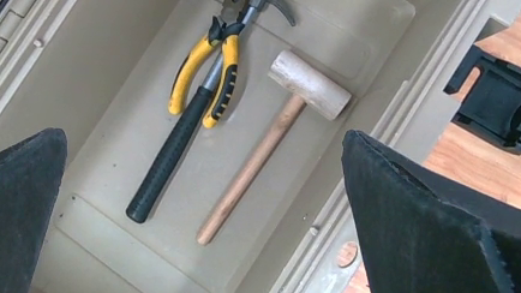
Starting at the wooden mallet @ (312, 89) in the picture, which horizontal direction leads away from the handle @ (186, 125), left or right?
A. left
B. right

B. right

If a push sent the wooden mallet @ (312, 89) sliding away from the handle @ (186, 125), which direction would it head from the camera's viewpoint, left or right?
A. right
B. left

A. right

